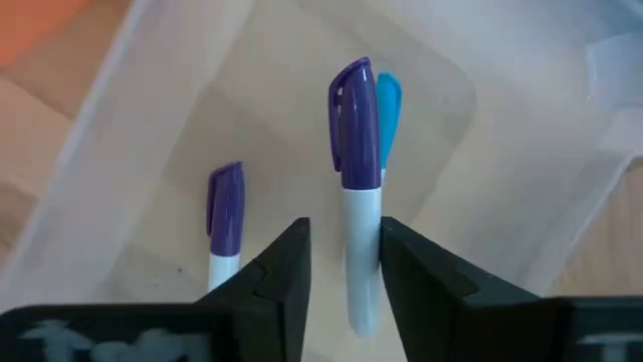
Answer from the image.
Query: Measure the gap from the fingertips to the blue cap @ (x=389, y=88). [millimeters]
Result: Close to 63 mm.
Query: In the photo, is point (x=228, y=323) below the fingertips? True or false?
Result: True.
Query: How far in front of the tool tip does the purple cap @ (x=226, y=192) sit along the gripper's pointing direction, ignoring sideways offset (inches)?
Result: Looks like 1.1 in.
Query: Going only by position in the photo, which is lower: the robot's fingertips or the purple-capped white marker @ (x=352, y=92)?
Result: In the photo, the robot's fingertips appear lower than the purple-capped white marker @ (x=352, y=92).
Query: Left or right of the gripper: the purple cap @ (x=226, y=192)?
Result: Easy: left.
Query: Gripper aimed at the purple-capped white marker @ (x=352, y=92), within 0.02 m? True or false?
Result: False
